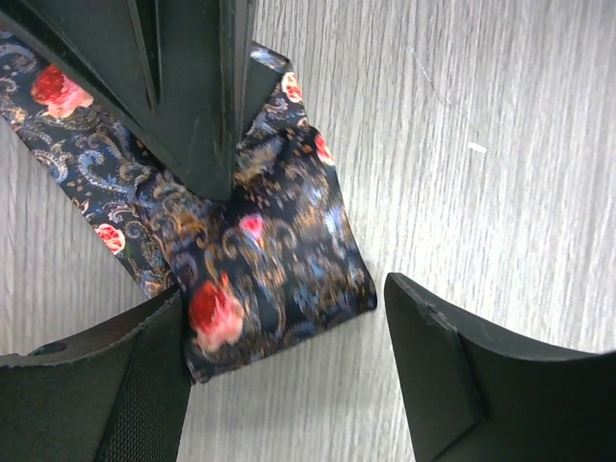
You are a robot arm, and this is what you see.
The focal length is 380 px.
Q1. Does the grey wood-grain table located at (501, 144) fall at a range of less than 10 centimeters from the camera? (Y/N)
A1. N

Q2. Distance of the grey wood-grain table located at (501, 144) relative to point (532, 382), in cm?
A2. About 14.0 centimeters

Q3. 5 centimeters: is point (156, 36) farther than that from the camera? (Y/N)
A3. Y

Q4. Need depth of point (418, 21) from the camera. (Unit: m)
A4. About 0.160 meters

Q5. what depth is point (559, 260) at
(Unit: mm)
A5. About 178 millimeters

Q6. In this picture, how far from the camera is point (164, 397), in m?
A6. About 0.100 meters

